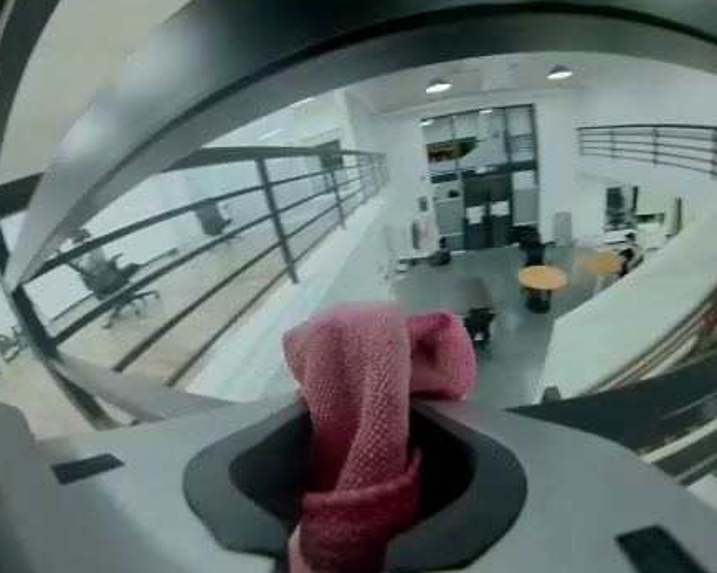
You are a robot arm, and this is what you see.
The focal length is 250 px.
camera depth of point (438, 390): 16 cm.
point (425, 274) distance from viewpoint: 747 cm.
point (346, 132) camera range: 407 cm.
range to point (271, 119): 421 cm.
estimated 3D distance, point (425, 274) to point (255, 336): 679 cm.
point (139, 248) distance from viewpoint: 503 cm.
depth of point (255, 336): 122 cm.
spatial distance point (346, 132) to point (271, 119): 161 cm.
